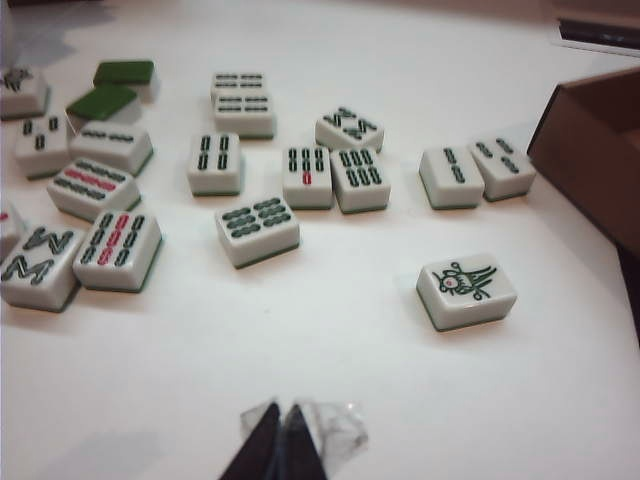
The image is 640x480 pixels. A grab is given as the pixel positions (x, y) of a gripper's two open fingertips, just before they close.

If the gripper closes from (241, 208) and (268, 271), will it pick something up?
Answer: Yes

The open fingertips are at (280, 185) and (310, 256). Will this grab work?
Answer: No

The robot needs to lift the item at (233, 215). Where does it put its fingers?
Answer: [[230, 198], [288, 280]]

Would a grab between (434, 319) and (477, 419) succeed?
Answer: No

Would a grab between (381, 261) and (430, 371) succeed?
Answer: No

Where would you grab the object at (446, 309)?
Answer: [[435, 250], [495, 354]]

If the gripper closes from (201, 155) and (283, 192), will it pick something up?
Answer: No

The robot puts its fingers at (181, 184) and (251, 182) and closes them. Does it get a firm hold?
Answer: Yes

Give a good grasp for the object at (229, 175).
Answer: [[177, 172], [257, 170]]

